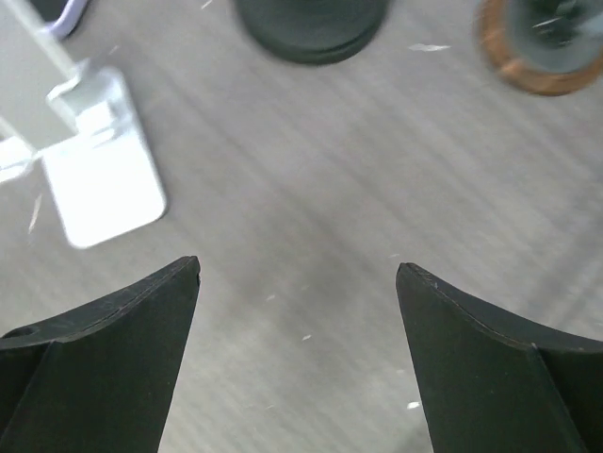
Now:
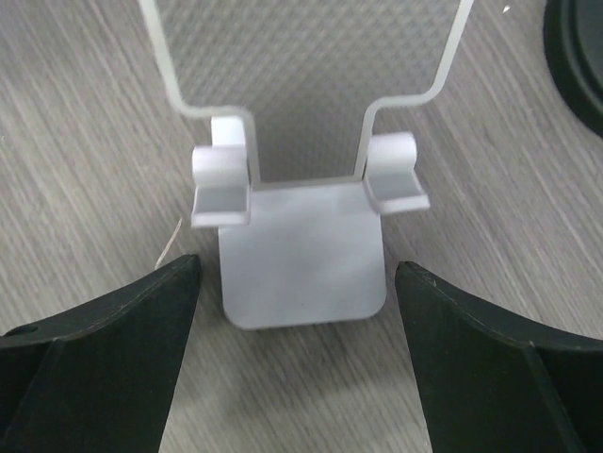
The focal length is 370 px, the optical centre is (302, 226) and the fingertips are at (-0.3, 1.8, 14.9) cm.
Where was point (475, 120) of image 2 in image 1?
[204, 79]
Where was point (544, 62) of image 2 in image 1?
[243, 30]
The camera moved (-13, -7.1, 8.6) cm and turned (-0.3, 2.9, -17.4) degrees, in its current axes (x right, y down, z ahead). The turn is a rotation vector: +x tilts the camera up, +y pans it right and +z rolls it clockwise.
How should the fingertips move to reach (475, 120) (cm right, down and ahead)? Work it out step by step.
In image 1: (204, 79)
Lens distortion: small
Corrected for the turn = (204, 79) rotated by (0.3, -2.9, 17.4) degrees = (233, 49)
Parallax in x = 233 - 475 = -242 px
Pixels from centre = 233 - 302 = -69 px
Depth = (focal length × move right - pixels from centre × move ahead) / parallax = (370 × (-13) - (-69) × 8.6) / (-242) = (-4810 - (-593.4)) / (-242) = -4216.6 / (-242) = 17.4 cm
Right of the camera = (x - centre x) × depth / focal length = (475 - 302) × 17.4 / 370 = 8.1 cm
Down from the camera = (y - centre y) × depth / focal length = (120 - 226) × 17.4 / 370 = -5.0 cm
From the fingertips = (right, down, depth) - fingertips = (8.1, -5.0, 17.4) - (-0.3, 1.8, 14.9) = (8.4, -6.8, 2.5) cm
Between the fingers? no
